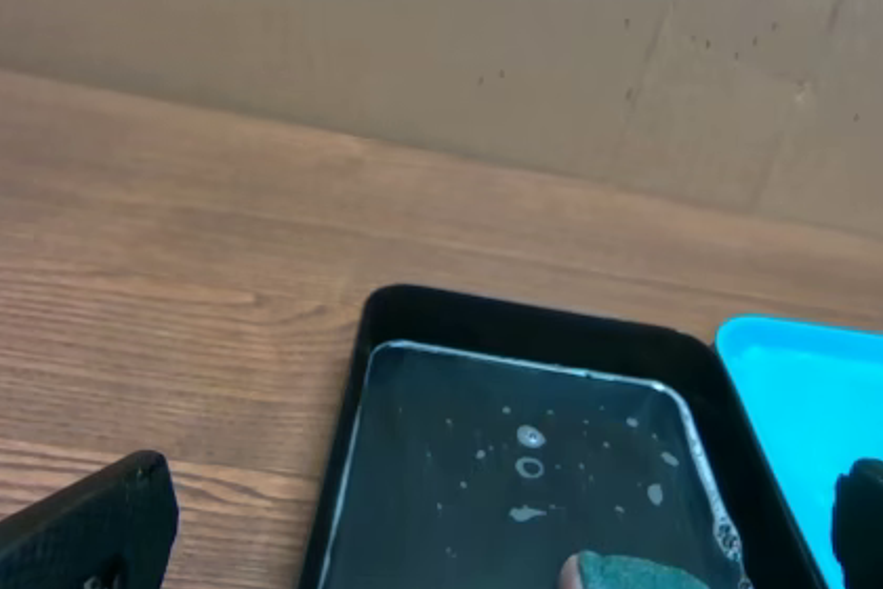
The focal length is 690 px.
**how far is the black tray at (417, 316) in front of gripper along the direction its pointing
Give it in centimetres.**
The black tray at (417, 316) is 23.1 centimetres ahead.

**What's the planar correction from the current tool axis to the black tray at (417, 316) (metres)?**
You'd move 0.046 metres to the left and 0.115 metres down.

